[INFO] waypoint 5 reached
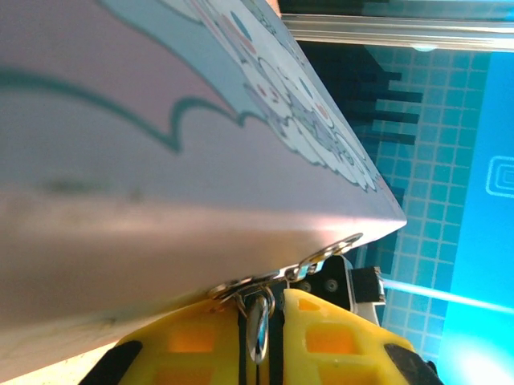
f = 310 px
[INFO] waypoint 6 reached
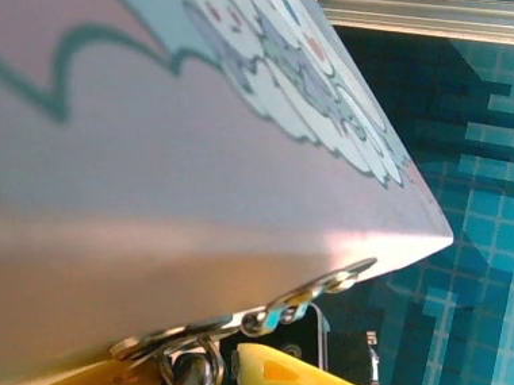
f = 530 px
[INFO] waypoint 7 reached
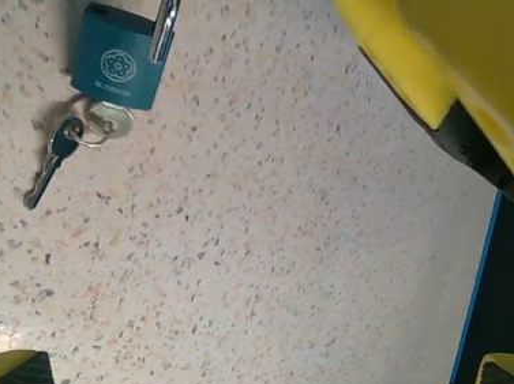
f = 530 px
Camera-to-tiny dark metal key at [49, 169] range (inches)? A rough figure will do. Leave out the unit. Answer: 6
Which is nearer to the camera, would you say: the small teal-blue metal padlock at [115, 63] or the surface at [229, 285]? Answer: small teal-blue metal padlock at [115, 63]
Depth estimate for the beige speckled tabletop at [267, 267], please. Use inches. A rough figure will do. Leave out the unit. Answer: 10
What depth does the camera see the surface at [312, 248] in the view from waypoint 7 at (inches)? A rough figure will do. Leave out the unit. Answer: 12
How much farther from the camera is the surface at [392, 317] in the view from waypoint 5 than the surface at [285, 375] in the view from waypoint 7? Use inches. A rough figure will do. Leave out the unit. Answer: 12
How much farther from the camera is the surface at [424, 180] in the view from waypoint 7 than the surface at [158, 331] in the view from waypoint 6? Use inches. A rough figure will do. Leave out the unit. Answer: 13
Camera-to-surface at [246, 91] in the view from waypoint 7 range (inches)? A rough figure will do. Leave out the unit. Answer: 9
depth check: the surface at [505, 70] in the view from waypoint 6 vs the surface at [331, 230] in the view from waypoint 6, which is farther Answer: surface at [505, 70] in the view from waypoint 6
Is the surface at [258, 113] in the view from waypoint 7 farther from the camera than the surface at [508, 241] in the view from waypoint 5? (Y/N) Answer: N
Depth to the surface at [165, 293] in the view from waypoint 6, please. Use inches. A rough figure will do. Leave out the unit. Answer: 2
